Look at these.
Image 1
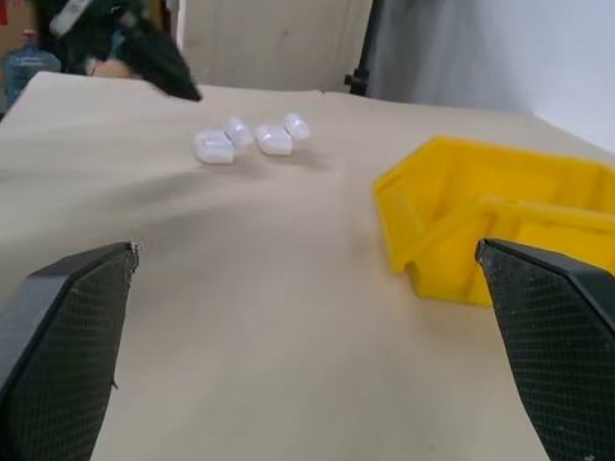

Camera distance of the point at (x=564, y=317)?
The point at (x=564, y=317) sits about 7.6 cm away.

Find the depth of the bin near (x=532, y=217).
30.3 cm from the camera.

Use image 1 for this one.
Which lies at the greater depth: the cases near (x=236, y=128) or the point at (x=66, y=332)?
The cases near (x=236, y=128) is the farther one.

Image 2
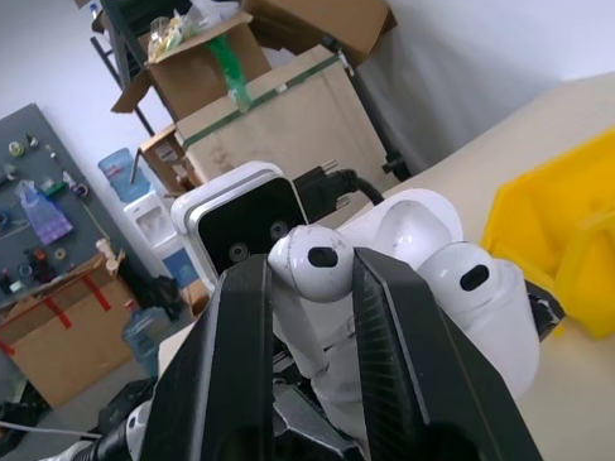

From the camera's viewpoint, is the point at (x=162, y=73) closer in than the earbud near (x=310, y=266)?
nope

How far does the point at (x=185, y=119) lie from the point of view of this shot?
It's roughly 102.1 cm from the lens.

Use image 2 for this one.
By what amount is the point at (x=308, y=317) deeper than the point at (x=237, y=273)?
It's 2.6 cm farther away.

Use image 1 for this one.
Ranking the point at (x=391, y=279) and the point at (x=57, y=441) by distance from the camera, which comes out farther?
The point at (x=391, y=279).

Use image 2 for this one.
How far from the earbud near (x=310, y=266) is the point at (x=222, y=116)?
Looks like 99.3 cm.

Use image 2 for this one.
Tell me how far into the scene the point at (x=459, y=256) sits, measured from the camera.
Its depth is about 11.3 cm.

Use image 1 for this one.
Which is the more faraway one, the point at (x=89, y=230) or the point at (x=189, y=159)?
I think the point at (x=189, y=159).

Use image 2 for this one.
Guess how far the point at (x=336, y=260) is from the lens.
That's 10.6 cm.

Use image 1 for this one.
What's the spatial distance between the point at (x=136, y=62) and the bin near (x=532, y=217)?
The distance is about 30.2 cm.

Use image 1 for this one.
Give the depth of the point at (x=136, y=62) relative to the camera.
The camera is 37.8 cm from the point at (x=136, y=62).

